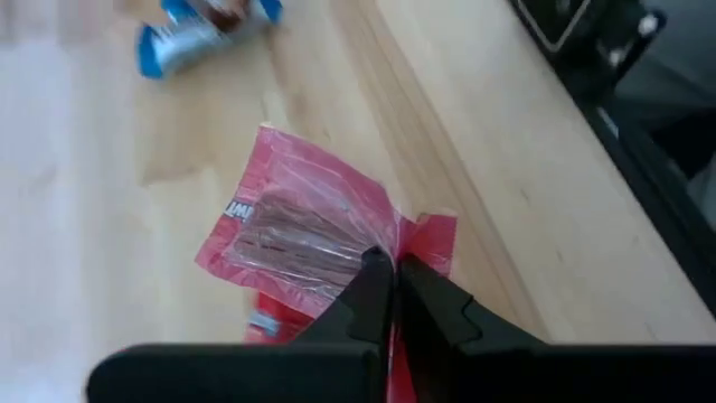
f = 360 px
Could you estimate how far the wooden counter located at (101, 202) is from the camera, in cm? 20.0
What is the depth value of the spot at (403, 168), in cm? 18.3
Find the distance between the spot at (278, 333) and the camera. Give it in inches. 6.2
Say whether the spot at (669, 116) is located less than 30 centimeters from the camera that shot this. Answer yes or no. no
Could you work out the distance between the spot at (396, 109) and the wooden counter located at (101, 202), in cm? 17.1
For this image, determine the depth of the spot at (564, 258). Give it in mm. 160
